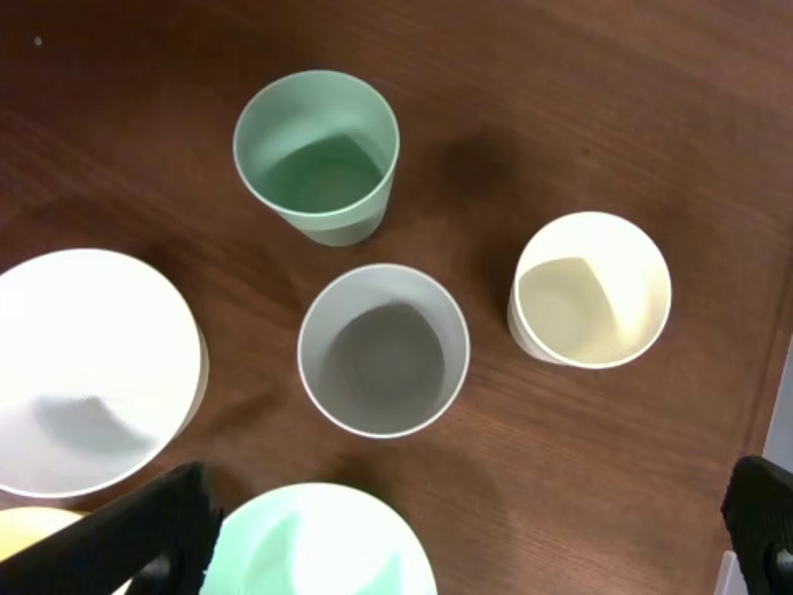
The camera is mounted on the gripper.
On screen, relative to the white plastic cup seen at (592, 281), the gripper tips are lower.
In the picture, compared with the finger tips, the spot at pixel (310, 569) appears lower.
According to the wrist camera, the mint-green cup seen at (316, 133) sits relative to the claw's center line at 0.02 meters up.
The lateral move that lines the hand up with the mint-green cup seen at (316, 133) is 0.09 meters left.
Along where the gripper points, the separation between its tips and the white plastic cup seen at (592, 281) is 0.23 meters.
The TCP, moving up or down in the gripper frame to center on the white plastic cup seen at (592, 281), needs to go 0.06 meters down.
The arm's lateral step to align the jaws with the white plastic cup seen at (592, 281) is 0.07 meters right.
